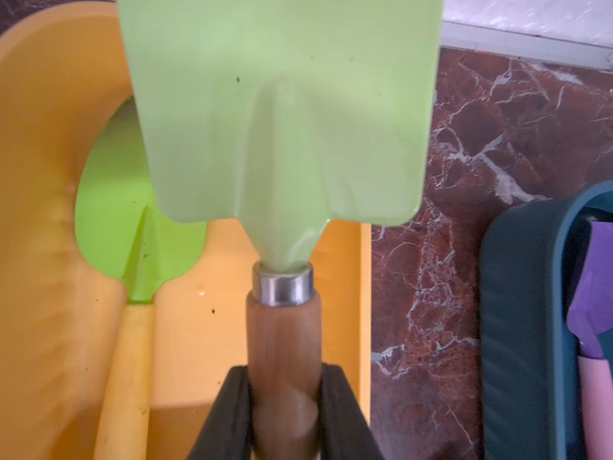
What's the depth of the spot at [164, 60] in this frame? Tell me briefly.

Roughly 6.3 centimetres from the viewpoint.

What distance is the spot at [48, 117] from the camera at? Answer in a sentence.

It's roughly 12.8 centimetres from the lens.

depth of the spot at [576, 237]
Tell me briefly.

Roughly 25.0 centimetres from the viewpoint.

